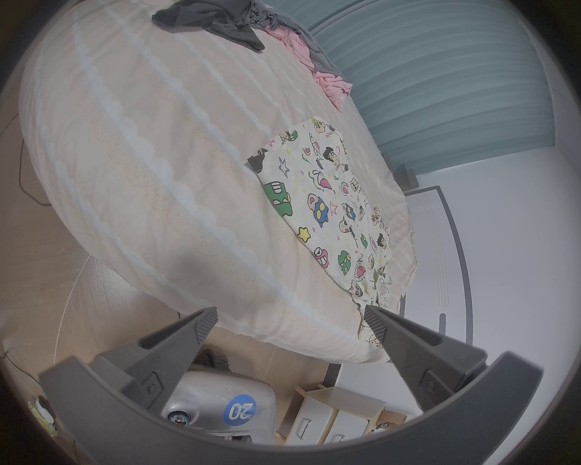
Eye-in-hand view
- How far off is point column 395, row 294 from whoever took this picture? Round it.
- 59 cm
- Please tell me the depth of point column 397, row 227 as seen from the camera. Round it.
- 72 cm
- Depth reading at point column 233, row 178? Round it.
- 15 cm
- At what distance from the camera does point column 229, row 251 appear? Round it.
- 14 cm
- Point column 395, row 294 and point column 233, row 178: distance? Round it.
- 76 cm
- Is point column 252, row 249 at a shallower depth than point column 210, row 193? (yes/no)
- No
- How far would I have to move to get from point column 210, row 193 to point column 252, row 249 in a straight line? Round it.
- 7 cm
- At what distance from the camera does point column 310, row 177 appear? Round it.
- 24 cm
